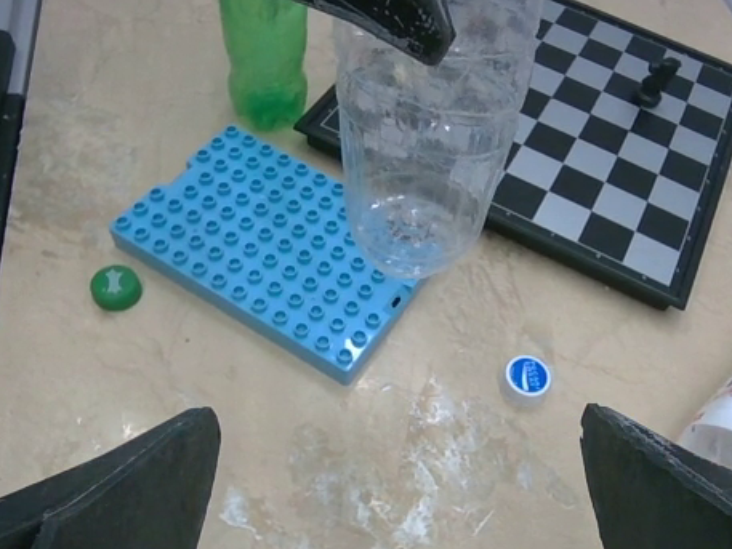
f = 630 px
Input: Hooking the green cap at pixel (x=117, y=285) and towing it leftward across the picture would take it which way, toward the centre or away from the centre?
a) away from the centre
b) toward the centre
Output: a
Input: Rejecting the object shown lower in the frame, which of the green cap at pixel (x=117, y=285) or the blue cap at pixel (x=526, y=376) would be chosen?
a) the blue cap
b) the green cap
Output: b
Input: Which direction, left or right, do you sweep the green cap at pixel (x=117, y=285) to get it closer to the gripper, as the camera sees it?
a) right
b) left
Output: a
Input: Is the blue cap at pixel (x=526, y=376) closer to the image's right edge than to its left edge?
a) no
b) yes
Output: b
